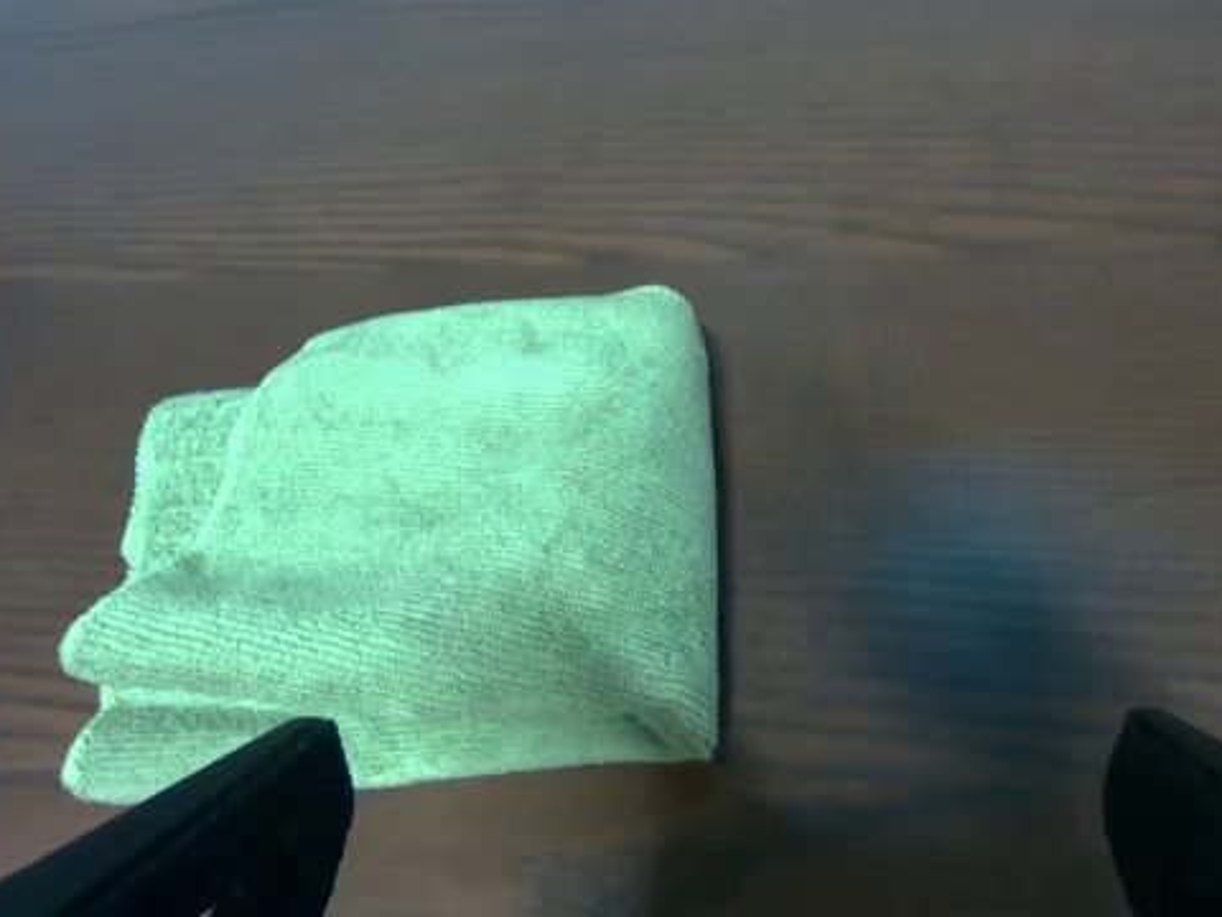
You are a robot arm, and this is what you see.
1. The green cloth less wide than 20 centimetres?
Yep.
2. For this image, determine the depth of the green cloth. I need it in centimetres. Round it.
About 19 centimetres.
